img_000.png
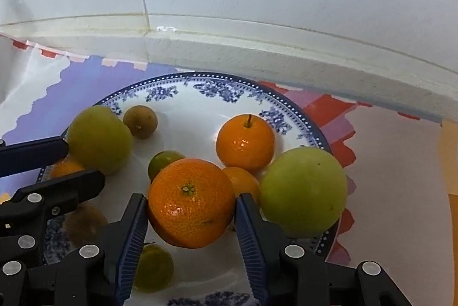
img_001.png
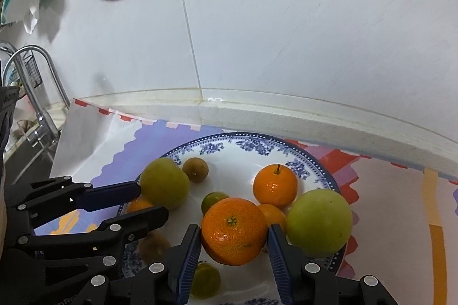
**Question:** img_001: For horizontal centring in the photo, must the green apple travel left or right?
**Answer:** Left

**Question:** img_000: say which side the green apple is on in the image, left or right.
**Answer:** Right

